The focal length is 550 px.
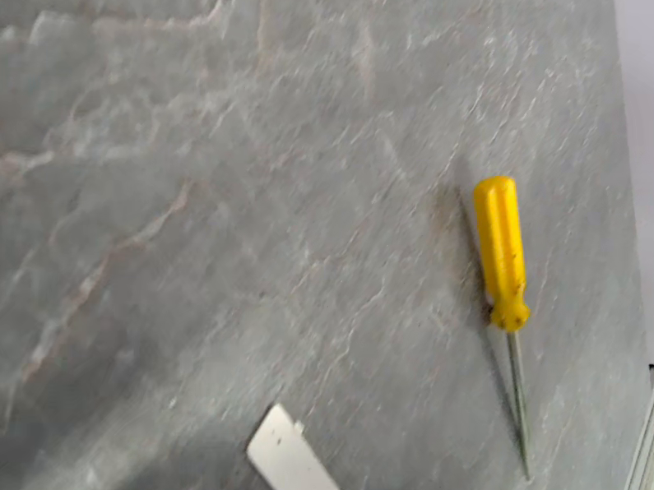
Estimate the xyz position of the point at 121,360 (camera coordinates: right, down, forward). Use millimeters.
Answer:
(-46, 24, 118)

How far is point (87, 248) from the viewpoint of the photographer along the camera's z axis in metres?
0.115

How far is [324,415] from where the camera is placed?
6.72 inches

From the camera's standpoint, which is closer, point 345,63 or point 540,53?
point 345,63

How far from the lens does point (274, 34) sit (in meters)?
0.165

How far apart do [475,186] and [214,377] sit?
0.554ft

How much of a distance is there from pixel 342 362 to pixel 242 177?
0.217 feet

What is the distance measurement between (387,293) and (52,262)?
12.2cm

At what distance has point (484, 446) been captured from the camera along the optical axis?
0.259 m

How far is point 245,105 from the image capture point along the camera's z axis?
15.4cm

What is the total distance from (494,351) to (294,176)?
0.157 meters

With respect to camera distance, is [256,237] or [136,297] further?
[256,237]

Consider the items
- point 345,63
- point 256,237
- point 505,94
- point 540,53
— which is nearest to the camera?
point 256,237

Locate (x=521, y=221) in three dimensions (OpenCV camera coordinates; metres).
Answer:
(0.103, -0.010, 0.309)

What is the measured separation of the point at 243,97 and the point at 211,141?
17 mm

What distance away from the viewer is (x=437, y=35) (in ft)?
0.798

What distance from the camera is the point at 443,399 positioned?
0.231 m

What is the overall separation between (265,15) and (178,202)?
61 millimetres

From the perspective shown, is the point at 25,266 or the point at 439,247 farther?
the point at 439,247

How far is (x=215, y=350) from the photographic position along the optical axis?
13.9cm

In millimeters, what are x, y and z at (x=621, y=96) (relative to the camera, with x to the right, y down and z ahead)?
(242, -111, 496)

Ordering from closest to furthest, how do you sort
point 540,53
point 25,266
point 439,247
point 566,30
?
point 25,266, point 439,247, point 540,53, point 566,30

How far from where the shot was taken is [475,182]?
0.870ft
